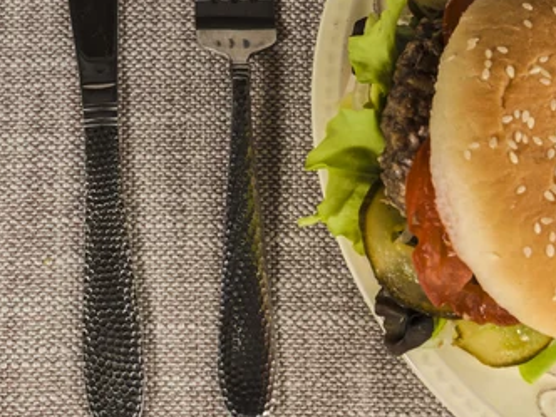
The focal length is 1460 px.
From the camera, how far is the fork located at 241,39? Give it in centimeters.
53.5 centimeters
For this image, is the tomato slice located at 441,253 less than 30 centimeters away from the camera? (yes/no)
no
Tell me the distance between the camera and the knife located at 99,116. Give it in centimeters.
52.4 centimeters
What distance separates the beef patty located at 409,108 from the camera? Give it in centimeters.
49.6 centimeters
Please compute the straight-line distance between the sliced cucumber located at 392,253 and the beef patty located at 409,108. Give it in centimeters.
5.0 centimeters
From this vantage point, how far off is the sliced cucumber located at 392,253? Give it in centimeters.
49.5 centimeters
Depth of pixel 7,15 from the viewer? Give it in centimeters.
54.6 centimeters
